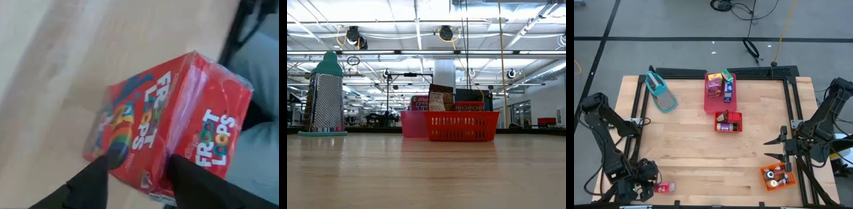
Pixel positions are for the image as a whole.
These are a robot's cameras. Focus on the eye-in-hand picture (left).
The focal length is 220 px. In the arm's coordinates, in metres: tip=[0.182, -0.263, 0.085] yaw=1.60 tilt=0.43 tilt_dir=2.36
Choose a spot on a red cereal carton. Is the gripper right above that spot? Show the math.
Red cereal carton: pixel (166, 121)
Where the gripper would land: (137, 162)
Offset right in the image ≈ 0.011 m
Offset up in the image ≈ 0.021 m
Image right, in the arm's axes = (cos(yaw), sin(yaw)) = (cos(1.60), sin(1.60)) = (-0.029, 1.000)
Image up, in the arm's axes = (-sin(yaw), cos(yaw)) = (-1.000, -0.029)
Move = offset right × image right + offset up × image up = 0.011 × (-0.029, 1.000) + 0.021 × (-1.000, -0.029) = (-0.021, 0.010) m
New position = tip + move = (0.182, -0.263) + (-0.021, 0.010) = (0.161, -0.253) m
Length of the move = √((-0.021)² + 0.010²) = 0.023 m
Lined up (within 0.02 m)? 0.023 ≥ 0.02, so no
